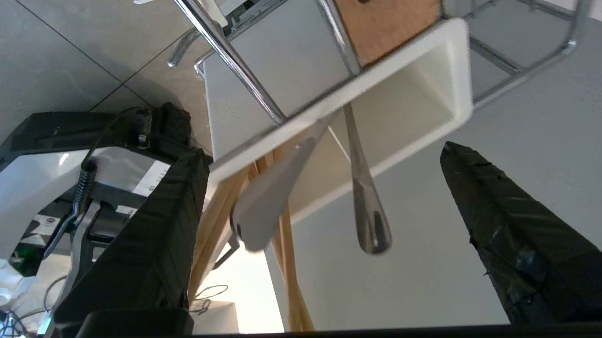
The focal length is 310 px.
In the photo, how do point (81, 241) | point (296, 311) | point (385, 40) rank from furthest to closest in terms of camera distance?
point (81, 241) → point (296, 311) → point (385, 40)

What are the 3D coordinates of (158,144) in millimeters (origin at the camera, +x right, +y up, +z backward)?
(-262, 54, -564)

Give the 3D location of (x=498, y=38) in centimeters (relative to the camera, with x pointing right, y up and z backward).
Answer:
(14.1, 9.6, -21.5)

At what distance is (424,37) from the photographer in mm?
144

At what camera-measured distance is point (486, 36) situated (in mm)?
220

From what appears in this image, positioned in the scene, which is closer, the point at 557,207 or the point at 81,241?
the point at 557,207

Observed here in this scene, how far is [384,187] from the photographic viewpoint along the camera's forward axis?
209mm

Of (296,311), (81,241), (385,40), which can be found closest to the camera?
(385,40)

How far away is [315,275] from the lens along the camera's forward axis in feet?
0.67

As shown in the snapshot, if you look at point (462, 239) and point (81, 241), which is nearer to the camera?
point (462, 239)

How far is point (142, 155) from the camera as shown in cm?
52.8

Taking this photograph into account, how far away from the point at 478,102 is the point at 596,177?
0.07 m

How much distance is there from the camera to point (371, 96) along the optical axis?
8.89 inches

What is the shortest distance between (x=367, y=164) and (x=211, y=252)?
107 millimetres

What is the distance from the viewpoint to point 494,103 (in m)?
0.21

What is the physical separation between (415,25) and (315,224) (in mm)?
140

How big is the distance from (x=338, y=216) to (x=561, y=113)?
0.15 m

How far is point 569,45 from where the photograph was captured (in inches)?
7.14

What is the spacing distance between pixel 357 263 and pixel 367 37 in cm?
13.0

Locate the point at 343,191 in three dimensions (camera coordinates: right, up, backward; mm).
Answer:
(29, -12, -206)

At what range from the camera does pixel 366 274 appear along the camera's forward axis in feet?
0.61

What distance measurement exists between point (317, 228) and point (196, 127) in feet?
2.21

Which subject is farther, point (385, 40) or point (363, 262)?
point (363, 262)
